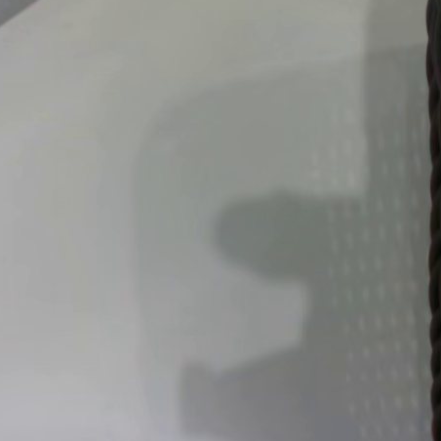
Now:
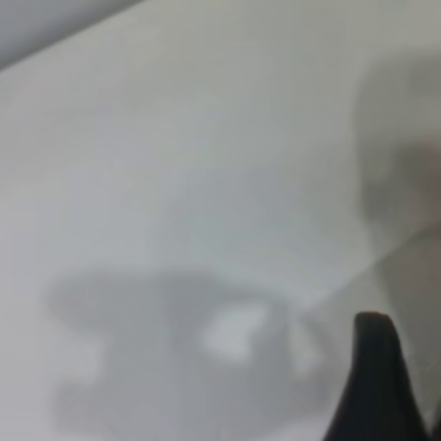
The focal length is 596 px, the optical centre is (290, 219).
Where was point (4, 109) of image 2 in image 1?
[65, 36]
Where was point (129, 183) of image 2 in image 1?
[239, 131]
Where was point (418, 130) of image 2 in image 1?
out of view
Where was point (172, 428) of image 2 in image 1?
out of view
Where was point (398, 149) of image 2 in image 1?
out of view
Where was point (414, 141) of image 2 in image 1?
out of view
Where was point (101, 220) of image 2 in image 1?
[204, 189]
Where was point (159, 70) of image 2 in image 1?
out of view
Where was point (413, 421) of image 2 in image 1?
on the gripper
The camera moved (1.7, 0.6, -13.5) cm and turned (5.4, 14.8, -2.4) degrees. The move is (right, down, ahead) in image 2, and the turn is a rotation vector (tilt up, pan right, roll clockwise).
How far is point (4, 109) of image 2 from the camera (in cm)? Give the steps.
Match in image 1: (65, 36)
Lens distortion: small
With the camera's turn undone = (65, 36) rotated by (-5.4, -14.8, 2.4) degrees = (-117, 61)
Parallax in x = -117 - 4 = -121 px
Pixels from centre = -117 - 290 = -407 px
Depth = (focal length × move right - pixels from centre × move ahead) / parallax = (596 × 1.7 - (-407) × (-13.5)) / (-121) = (1013.2 - 5494.5) / (-121) = -4481.3 / (-121) = 37.0 cm
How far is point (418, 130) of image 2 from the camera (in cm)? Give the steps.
Match in image 1: out of view, so can't triangulate
Depth by eye ≈ 40.1 cm
